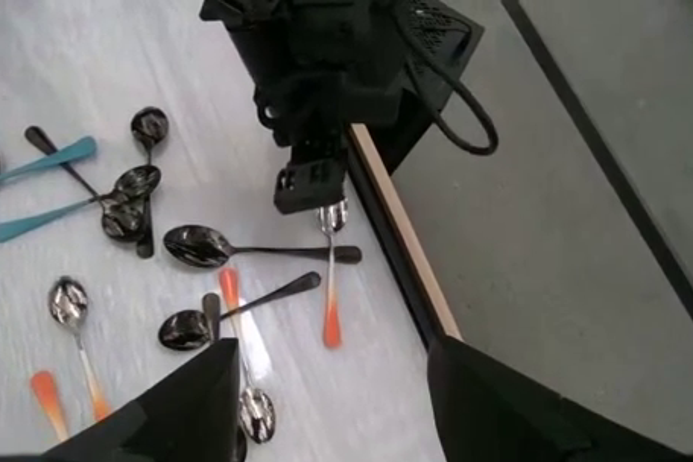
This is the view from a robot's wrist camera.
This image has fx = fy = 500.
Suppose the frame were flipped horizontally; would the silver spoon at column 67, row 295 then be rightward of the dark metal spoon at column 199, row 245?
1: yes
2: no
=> 1
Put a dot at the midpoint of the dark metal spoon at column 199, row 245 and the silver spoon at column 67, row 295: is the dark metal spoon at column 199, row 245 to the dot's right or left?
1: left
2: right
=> 2
